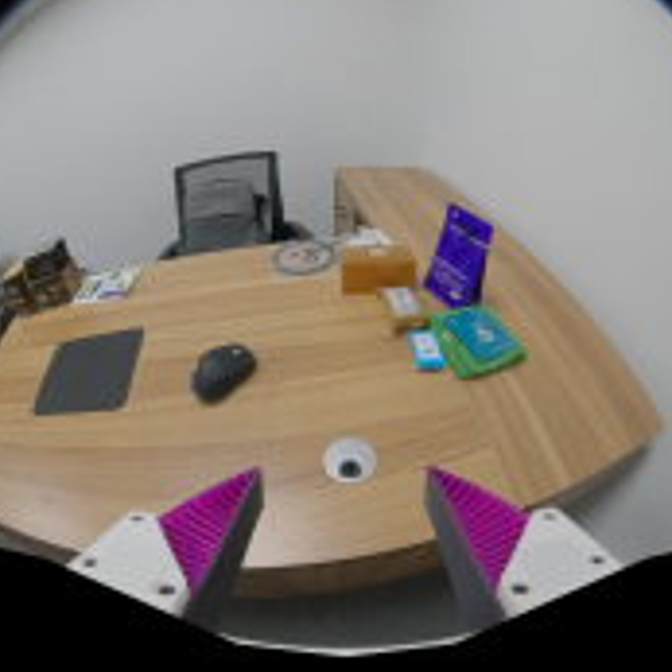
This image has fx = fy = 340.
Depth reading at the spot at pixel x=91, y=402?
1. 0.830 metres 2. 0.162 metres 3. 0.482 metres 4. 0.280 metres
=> 3. 0.482 metres
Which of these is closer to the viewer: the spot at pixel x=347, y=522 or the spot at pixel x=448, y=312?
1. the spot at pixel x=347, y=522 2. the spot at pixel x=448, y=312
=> 1. the spot at pixel x=347, y=522
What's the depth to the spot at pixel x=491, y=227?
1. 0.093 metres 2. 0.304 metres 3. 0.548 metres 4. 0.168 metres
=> 3. 0.548 metres
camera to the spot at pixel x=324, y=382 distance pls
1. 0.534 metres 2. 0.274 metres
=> 1. 0.534 metres
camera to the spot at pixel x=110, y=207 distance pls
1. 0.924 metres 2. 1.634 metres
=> 2. 1.634 metres
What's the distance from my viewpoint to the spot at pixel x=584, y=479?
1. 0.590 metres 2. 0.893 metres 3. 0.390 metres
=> 3. 0.390 metres
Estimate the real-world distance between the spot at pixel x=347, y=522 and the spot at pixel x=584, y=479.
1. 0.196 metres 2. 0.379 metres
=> 2. 0.379 metres
